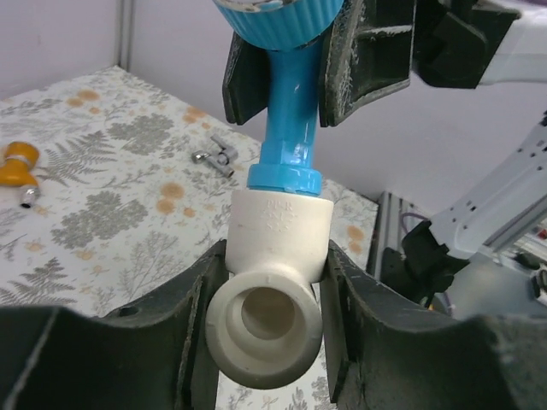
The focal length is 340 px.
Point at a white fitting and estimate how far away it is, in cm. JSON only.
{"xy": [278, 256], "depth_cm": 10.7}
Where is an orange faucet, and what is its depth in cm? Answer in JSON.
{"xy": [17, 162], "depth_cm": 46.3}
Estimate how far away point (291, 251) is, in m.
0.108
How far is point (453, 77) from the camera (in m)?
0.243
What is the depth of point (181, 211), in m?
0.545
